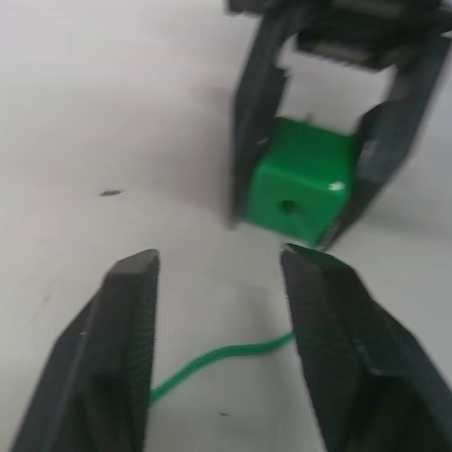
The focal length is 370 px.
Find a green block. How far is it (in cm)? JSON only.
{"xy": [301, 183], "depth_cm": 11.7}
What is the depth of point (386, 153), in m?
0.112
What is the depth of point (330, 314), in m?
0.068
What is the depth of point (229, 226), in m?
0.144
